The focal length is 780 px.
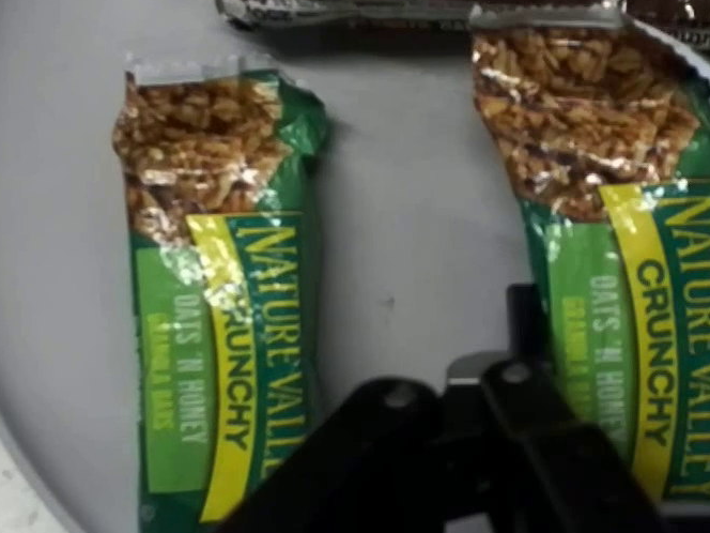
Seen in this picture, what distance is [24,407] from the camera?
8.08 inches

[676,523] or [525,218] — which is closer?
[676,523]

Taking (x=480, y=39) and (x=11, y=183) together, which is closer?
(x=480, y=39)

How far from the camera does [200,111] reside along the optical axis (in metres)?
0.18

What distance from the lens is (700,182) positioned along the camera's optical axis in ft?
0.46

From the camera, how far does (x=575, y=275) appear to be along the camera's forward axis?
0.475 ft

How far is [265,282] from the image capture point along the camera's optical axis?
17.7cm

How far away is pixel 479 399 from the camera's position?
0.420 feet

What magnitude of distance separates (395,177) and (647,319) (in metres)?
0.08

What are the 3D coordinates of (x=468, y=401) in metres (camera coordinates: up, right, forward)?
(-0.022, 0.019, 0.129)

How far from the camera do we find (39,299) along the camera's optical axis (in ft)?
0.68

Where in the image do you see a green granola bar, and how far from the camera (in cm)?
(642, 301), 14.2 cm

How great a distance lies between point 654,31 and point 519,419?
0.09m

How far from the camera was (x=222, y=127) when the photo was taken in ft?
0.61

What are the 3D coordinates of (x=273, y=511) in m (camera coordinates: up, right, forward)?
(-0.030, -0.009, 0.099)

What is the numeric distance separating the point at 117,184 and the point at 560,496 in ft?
0.50

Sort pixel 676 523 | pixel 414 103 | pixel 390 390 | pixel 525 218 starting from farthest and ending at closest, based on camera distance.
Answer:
pixel 414 103 > pixel 525 218 > pixel 390 390 > pixel 676 523

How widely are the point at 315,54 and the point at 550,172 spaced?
0.08 m
